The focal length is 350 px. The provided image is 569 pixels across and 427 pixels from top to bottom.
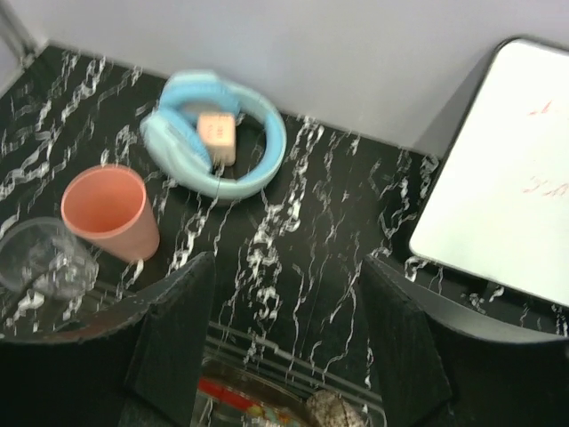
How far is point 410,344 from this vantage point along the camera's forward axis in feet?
0.285

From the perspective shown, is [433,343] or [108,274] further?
[108,274]

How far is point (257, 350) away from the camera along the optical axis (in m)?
0.447

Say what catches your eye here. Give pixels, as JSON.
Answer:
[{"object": "small clear glass tumbler", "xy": [44, 261]}]

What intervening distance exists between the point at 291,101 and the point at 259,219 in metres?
0.218

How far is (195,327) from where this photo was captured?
12.0 centimetres

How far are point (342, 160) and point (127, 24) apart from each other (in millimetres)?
411

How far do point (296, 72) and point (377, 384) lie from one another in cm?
46.1

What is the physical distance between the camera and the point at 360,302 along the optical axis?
1.594 feet

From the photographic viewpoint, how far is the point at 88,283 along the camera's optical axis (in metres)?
0.460

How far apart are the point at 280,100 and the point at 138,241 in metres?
0.340

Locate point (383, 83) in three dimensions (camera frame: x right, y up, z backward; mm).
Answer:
(141, 197, -509)

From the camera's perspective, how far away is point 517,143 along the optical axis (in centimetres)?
42.7

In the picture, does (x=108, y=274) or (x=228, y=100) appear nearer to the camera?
(x=108, y=274)

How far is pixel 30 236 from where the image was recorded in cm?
41.0

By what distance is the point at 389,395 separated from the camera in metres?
0.106

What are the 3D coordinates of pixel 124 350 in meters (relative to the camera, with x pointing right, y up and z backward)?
(-0.033, -0.027, -0.070)

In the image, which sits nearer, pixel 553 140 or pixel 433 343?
pixel 433 343
